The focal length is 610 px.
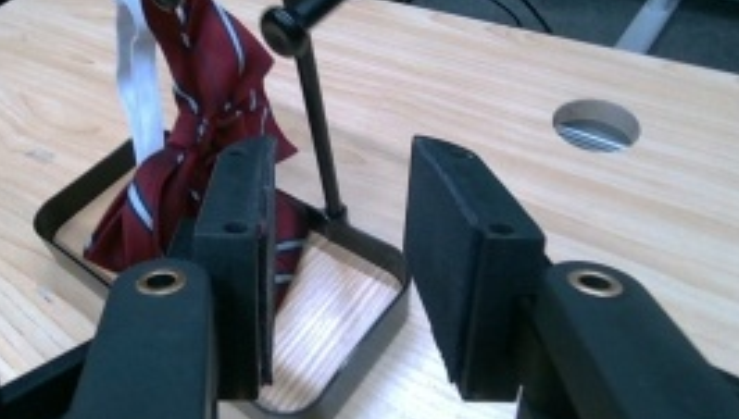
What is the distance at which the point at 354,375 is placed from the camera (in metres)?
0.269

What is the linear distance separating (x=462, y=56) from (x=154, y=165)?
10.82 inches

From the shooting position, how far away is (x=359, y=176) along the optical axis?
37.0 centimetres

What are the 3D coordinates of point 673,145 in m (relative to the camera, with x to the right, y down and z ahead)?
(0.176, -0.038, 0.375)

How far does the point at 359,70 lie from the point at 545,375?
15.19 inches

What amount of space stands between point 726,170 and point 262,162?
340 mm

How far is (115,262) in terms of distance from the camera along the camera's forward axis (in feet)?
0.765

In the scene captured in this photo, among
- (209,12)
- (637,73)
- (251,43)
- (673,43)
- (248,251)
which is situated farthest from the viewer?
(673,43)

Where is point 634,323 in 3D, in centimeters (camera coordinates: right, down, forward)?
(2.7, 1.1, 6.6)

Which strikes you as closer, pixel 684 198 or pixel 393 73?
pixel 684 198

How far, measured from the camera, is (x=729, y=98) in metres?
0.401

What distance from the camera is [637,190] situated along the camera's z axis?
13.92 inches

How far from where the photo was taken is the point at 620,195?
1.151ft

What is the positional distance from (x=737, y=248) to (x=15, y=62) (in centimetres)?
53.1

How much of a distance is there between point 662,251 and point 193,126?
0.789 ft

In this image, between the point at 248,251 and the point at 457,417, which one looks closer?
the point at 248,251

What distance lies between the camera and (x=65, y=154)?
39.8cm

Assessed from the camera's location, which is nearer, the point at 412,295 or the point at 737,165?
the point at 412,295

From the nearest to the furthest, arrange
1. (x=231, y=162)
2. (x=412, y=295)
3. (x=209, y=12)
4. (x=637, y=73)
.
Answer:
(x=231, y=162), (x=209, y=12), (x=412, y=295), (x=637, y=73)

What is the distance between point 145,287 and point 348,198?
0.291m

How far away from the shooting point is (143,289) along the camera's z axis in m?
0.067

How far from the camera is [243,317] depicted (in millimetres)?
77

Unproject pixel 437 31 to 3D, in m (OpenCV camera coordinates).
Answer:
(0.051, -0.138, 0.469)
